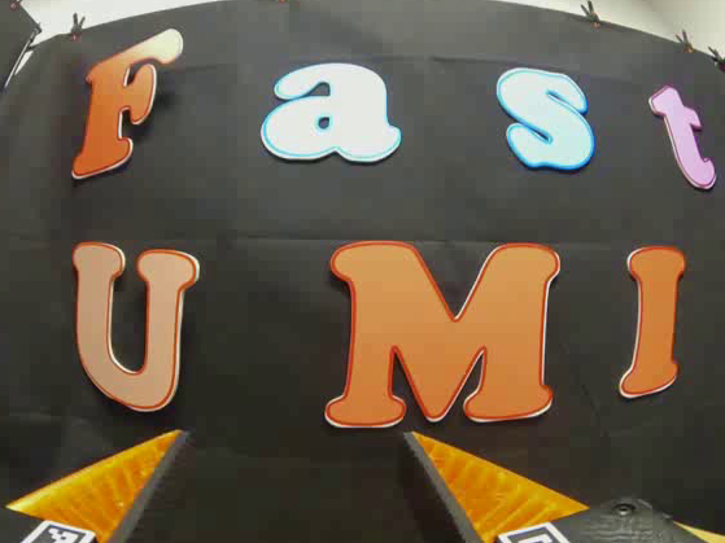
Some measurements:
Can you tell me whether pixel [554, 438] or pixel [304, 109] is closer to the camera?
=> pixel [554, 438]
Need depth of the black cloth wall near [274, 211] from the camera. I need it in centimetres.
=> 64.0 centimeters
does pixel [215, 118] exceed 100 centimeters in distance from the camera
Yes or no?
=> no
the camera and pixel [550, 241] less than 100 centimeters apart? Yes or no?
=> yes
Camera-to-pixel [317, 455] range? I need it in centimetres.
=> 60.3 centimeters
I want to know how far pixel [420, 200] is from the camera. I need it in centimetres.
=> 63.9 centimeters
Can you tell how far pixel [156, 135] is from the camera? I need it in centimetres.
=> 67.5 centimeters
